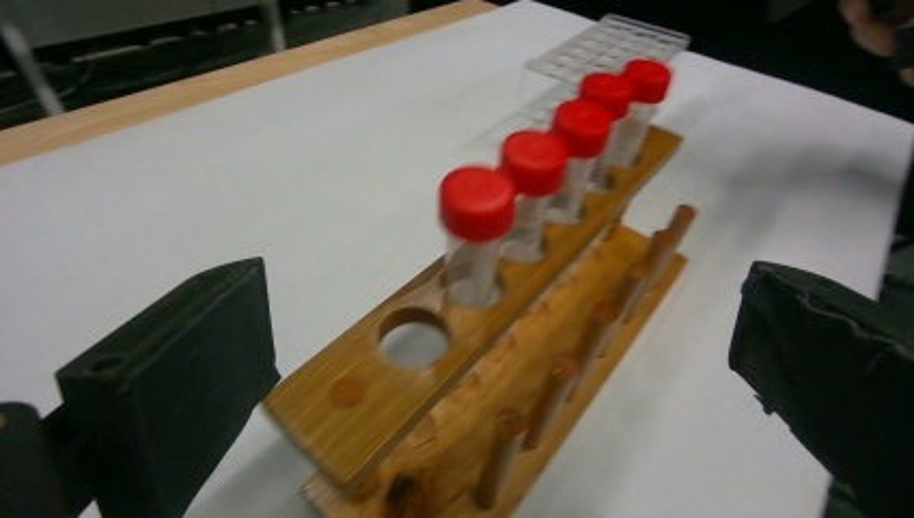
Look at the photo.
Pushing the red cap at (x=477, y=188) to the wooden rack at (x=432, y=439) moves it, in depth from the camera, farther
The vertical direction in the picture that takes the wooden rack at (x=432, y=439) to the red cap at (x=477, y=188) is up.
